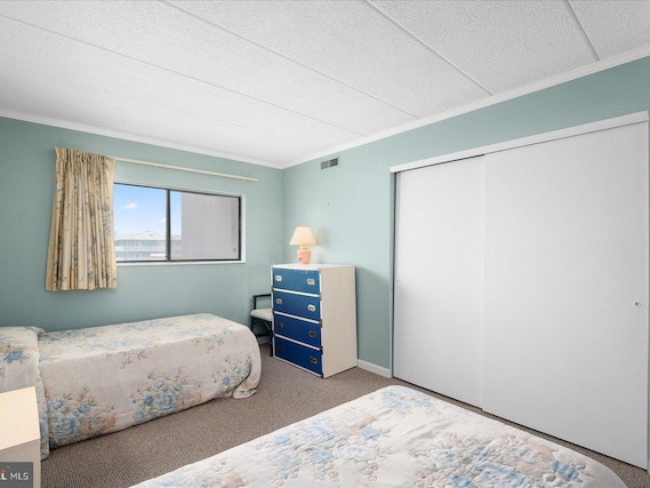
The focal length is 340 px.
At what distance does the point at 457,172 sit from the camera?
289 centimetres

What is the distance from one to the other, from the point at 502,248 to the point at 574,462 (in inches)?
65.0

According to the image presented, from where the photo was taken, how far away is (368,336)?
3583 mm

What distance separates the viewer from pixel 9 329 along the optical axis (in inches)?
100

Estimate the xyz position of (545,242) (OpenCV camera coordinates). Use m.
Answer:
(1.51, -0.01, 2.38)

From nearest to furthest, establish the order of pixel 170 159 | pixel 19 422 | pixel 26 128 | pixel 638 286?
pixel 19 422 → pixel 638 286 → pixel 26 128 → pixel 170 159

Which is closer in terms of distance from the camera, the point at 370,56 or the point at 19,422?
the point at 19,422

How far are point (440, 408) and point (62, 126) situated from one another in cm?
372

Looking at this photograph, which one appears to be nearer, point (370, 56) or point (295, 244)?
point (370, 56)

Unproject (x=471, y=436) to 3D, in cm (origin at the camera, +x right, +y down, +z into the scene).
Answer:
(56, 74, 132)

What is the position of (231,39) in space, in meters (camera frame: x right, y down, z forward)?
(-0.51, -1.11, 1.85)

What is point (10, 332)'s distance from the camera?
8.09ft

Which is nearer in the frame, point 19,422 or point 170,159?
point 19,422

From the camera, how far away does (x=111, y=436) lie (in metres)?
2.32

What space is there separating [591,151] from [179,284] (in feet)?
12.5

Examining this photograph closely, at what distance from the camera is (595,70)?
215 centimetres

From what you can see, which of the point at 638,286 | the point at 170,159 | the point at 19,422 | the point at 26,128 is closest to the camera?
the point at 19,422

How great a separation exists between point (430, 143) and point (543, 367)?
1.93m

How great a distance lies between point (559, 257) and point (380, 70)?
1706 millimetres

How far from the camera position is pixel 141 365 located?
8.22ft

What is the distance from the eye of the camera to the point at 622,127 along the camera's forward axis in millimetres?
2079

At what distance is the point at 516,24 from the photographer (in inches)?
69.5

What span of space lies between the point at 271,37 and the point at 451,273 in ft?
7.26
